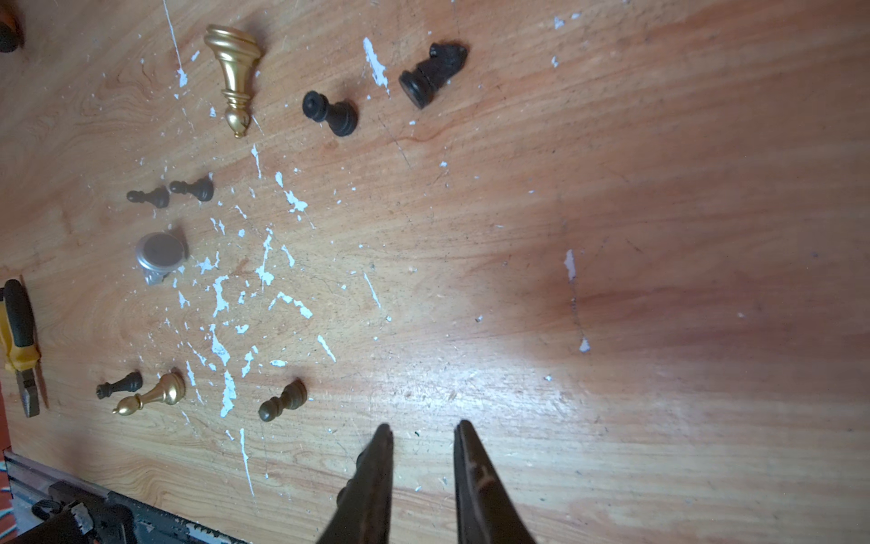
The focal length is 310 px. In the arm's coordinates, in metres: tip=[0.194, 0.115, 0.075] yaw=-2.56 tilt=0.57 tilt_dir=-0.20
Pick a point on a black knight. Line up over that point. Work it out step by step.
Black knight: pixel (432, 71)
Spot straight below the gripper: (481, 363)
Gap right in the image ~ -0.022 m
Gap up in the image ~ 0.132 m
Image right, in the arm's axes = (cos(yaw), sin(yaw)) = (cos(-2.56), sin(-2.56)) = (-0.836, -0.549)
Image up, in the arm's axes = (-sin(yaw), cos(yaw)) = (0.549, -0.836)
Move = gap right * image right + gap up * image up = -0.022 * (-0.836, -0.549) + 0.132 * (0.549, -0.836) = (0.091, -0.098) m
New position = tip + move = (0.194, 0.115) + (0.091, -0.098) = (0.285, 0.017) m
Length of the move = sqrt(0.091**2 + (-0.098)**2) = 0.134 m
Lined up before the move (within 0.02 m)? 0.134 >= 0.02, so no
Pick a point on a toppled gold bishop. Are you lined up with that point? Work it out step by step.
Toppled gold bishop: pixel (233, 71)
Spot straight below the gripper: (481, 363)
Gap right in the image ~ -0.152 m
Gap up in the image ~ 0.154 m
Image right, in the arm's axes = (cos(yaw), sin(yaw)) = (cos(-2.56), sin(-2.56)) = (-0.836, -0.549)
Image up, in the arm's axes = (-sin(yaw), cos(yaw)) = (0.549, -0.836)
Move = gap right * image right + gap up * image up = -0.152 * (-0.836, -0.549) + 0.154 * (0.549, -0.836) = (0.212, -0.045) m
New position = tip + move = (0.194, 0.115) + (0.212, -0.045) = (0.406, 0.070) m
Length of the move = sqrt(0.212**2 + (-0.045)**2) = 0.217 m
Lined up (within 0.02 m)? 0.217 >= 0.02, so no
